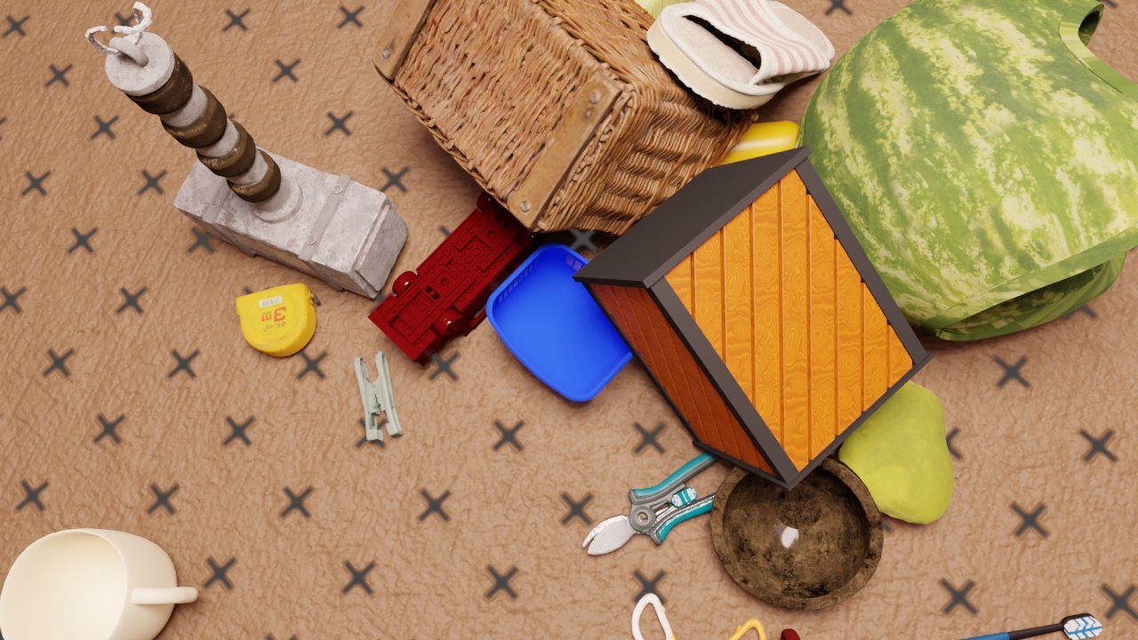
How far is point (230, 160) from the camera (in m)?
0.551
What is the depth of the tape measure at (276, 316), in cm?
71.2
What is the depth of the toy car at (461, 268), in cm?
69.3
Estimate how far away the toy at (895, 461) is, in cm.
63.3
